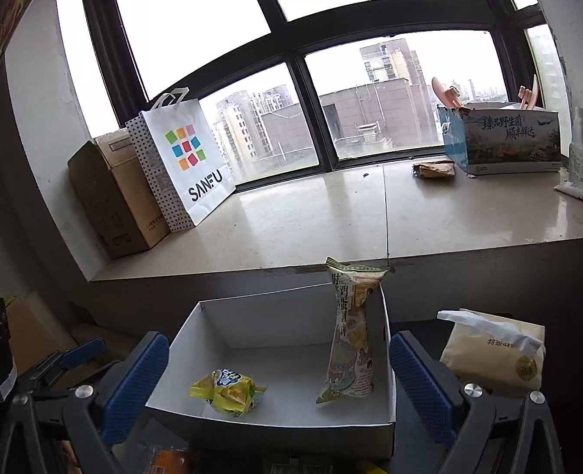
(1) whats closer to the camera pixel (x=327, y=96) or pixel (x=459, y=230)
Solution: Looks like pixel (x=459, y=230).
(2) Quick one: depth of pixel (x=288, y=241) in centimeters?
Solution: About 49.1 cm.
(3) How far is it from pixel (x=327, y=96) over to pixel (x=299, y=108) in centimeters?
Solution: I'd say 10.6 cm.
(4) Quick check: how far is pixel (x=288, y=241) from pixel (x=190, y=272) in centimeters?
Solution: ~20.5 cm
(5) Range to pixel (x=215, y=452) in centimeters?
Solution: Close to 26.6 cm.
